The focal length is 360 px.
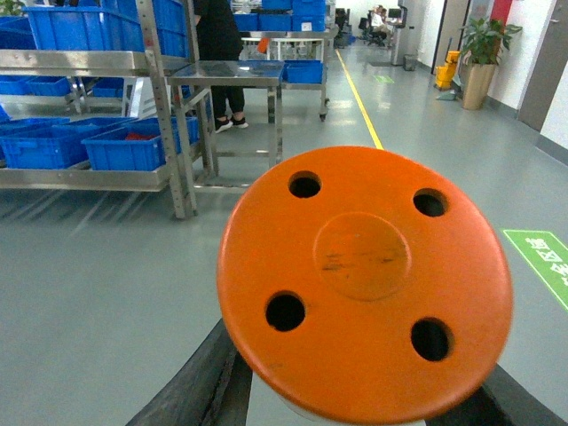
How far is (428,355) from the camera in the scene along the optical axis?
78mm

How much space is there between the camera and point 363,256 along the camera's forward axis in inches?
3.10

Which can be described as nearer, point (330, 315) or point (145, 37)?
point (330, 315)

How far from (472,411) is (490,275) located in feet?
0.096

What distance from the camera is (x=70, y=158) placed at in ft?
6.240

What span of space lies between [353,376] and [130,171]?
6.384ft

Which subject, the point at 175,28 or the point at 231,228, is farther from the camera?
the point at 175,28

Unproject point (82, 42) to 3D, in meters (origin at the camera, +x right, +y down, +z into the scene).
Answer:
(-0.881, -0.762, 1.504)

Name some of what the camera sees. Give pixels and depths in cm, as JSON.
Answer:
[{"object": "green floor marking", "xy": [538, 257], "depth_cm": 181.0}]

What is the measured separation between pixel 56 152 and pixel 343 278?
2.162m

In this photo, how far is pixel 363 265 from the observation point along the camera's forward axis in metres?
0.078

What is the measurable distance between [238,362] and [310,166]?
0.046 metres

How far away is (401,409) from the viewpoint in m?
0.067

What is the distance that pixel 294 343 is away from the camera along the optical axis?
0.073m

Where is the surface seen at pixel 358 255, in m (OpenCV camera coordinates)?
(0.015, 0.007, 0.079)

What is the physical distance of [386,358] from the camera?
0.073 meters

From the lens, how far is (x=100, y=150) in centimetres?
179.2

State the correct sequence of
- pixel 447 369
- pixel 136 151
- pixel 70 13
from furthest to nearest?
pixel 136 151
pixel 70 13
pixel 447 369
